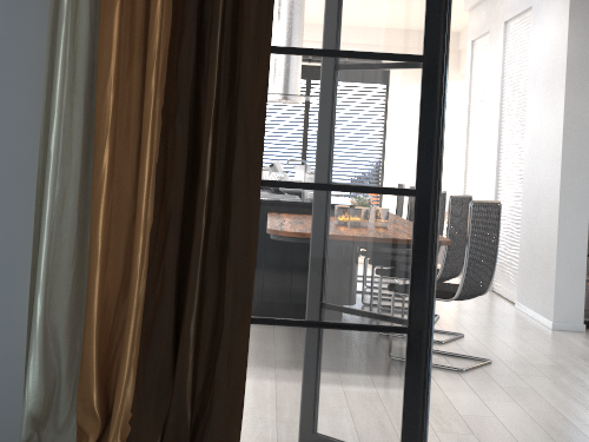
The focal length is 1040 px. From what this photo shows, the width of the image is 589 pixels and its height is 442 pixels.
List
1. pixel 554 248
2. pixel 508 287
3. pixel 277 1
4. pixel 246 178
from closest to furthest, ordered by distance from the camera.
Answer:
1. pixel 246 178
2. pixel 277 1
3. pixel 554 248
4. pixel 508 287

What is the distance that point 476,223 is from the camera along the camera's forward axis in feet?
20.9

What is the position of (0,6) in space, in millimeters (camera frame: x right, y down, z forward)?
(-1071, -778, 3718)

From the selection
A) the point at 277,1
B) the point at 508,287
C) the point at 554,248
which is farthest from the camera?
the point at 508,287

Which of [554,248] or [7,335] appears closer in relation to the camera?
[7,335]

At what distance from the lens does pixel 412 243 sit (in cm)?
402

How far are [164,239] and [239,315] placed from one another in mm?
381

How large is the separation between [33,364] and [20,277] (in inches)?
12.9

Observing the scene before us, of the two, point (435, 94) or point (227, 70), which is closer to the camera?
point (227, 70)

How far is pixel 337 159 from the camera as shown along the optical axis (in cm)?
400

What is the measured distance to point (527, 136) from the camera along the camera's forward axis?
933cm

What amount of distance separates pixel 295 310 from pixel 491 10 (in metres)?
7.80

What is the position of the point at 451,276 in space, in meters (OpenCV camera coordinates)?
(1.12, 0.39, 7.57)

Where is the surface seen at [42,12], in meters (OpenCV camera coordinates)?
(-0.92, -0.76, 3.72)

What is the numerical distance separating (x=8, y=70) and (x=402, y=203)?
155 cm

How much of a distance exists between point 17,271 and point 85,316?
0.34m

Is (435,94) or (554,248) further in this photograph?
(554,248)

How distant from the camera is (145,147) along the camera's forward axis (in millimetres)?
3620

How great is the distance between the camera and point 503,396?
18.8ft

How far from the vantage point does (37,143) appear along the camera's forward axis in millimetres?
3754

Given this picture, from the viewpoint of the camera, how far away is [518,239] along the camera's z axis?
9606 mm

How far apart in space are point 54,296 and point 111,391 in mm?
390

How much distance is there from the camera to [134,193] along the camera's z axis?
3686 mm
